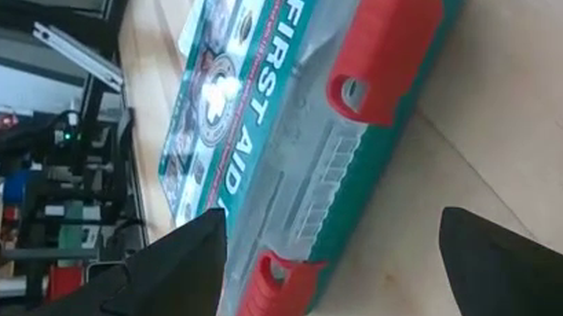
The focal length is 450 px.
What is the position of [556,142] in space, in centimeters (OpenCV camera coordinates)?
(7.1, -0.4, 11.2)

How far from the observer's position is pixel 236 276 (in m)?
0.157

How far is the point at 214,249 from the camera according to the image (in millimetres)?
94

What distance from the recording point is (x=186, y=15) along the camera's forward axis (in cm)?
38.9

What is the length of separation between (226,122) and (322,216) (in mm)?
53

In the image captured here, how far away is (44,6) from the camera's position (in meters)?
0.615

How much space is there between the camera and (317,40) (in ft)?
0.414

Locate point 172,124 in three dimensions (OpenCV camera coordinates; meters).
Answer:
(-0.055, -0.017, 0.226)

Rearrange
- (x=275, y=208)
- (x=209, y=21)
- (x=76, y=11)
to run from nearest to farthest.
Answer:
(x=275, y=208) → (x=209, y=21) → (x=76, y=11)

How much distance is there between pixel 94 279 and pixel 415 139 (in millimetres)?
114

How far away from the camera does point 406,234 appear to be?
151 mm

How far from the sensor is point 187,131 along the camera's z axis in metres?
0.205

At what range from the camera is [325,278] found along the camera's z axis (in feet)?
0.568

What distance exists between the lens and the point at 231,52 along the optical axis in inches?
6.70

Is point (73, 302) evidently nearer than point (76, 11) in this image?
Yes

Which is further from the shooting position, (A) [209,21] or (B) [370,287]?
(A) [209,21]

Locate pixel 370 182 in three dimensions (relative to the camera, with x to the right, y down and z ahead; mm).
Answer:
(30, 8, 149)

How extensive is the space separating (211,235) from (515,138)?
3.45 inches

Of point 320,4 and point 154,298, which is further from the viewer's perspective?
point 320,4

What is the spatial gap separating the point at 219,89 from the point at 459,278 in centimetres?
11.5

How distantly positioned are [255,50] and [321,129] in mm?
43

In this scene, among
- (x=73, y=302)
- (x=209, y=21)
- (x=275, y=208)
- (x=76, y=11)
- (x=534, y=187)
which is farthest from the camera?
(x=76, y=11)

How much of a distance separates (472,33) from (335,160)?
0.059 m
